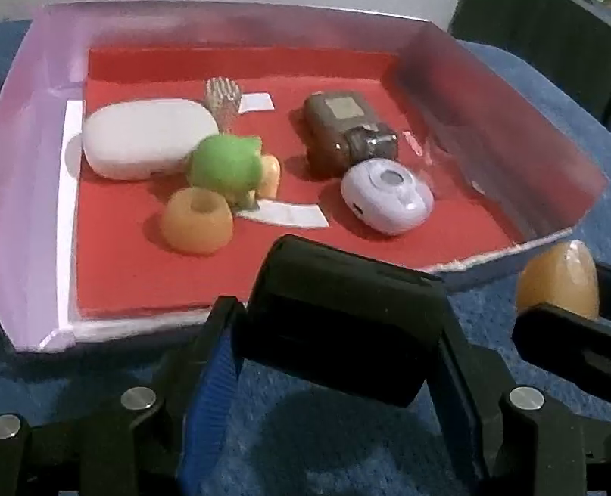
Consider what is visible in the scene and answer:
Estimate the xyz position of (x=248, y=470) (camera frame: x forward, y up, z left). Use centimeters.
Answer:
(16.2, -8.5, 2.2)

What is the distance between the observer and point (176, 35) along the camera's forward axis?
0.979 feet

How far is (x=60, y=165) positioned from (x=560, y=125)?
47.5 cm

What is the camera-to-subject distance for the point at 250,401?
18.2 cm

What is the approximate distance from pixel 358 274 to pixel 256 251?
0.441 ft

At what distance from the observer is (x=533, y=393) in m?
0.08

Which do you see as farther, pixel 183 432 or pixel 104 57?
pixel 104 57

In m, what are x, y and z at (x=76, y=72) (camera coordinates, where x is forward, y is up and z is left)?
(0.288, 0.120, 0.166)

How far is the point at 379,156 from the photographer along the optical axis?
0.29 metres

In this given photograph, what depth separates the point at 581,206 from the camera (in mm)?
253

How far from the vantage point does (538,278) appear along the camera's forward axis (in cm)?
13.0

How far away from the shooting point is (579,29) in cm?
101.0

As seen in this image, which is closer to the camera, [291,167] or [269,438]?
[269,438]

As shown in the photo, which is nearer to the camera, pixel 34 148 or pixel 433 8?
pixel 34 148

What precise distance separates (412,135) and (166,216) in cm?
20.6

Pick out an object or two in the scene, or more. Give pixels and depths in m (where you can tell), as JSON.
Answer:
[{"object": "black cylinder", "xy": [345, 318], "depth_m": 0.102}, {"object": "orange ring", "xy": [197, 220]}]

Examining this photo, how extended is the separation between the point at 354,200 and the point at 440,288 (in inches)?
6.15

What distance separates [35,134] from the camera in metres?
0.25
